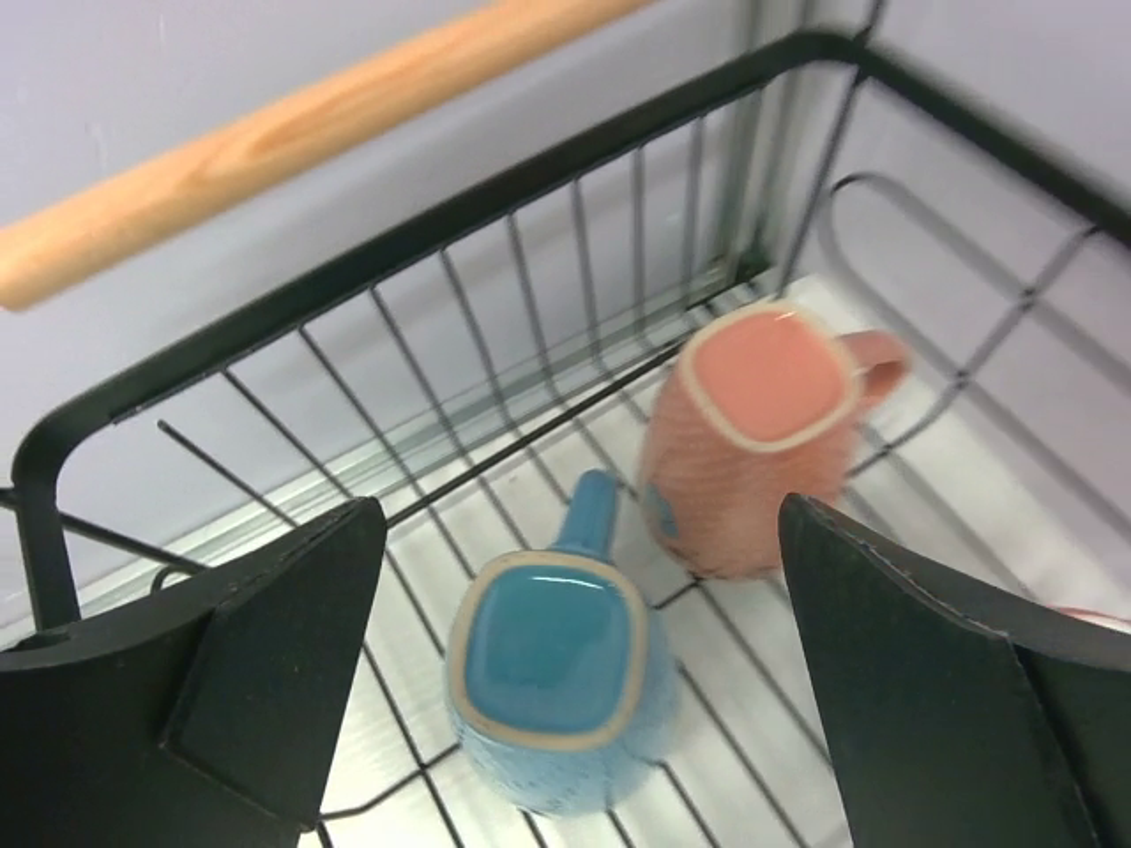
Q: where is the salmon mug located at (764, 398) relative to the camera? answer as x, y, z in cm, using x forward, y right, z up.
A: (21.0, 5.8, 0.8)
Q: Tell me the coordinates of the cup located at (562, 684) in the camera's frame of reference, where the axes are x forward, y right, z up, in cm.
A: (17.7, -0.3, -6.7)
